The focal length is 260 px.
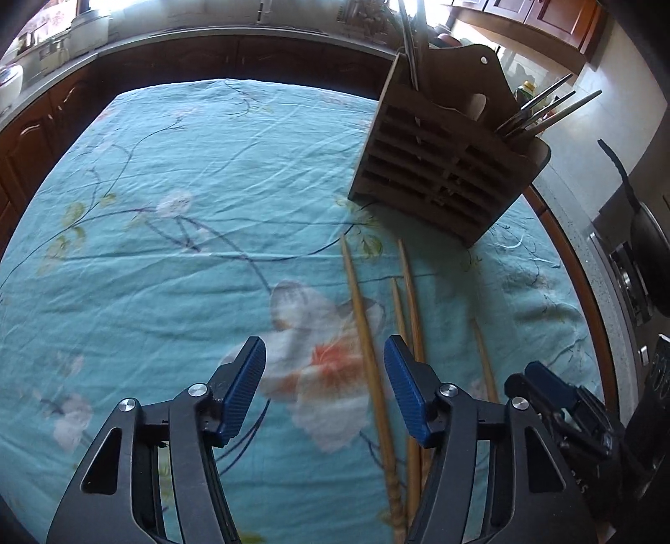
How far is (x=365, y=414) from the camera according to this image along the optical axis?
134 millimetres

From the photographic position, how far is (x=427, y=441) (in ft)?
0.205

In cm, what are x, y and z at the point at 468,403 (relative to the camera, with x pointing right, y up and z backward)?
(4.7, -4.2, -6.6)

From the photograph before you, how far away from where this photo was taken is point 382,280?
0.614 feet

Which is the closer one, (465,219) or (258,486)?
(258,486)

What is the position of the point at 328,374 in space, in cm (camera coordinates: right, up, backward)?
(0.4, -5.8, -14.3)

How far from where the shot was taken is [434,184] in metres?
0.195

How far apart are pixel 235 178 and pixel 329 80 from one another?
1031 millimetres

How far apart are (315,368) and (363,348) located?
0.108 ft

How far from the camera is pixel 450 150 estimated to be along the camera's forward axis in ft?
0.541

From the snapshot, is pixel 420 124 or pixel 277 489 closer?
pixel 277 489

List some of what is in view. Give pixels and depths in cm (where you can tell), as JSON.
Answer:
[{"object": "dark pan", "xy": [645, 250]}, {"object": "teal flowered tablecloth", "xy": [167, 201], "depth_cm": 17.8}, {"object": "slatted wooden utensil holder", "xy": [440, 167], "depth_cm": 18.0}]

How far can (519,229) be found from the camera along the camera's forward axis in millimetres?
296

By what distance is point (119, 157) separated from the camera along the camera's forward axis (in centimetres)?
19.2

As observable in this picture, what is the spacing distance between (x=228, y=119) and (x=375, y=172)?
20.3 cm

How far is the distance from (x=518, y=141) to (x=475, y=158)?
68 millimetres

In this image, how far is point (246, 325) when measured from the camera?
5.77 inches

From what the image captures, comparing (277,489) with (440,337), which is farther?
(440,337)
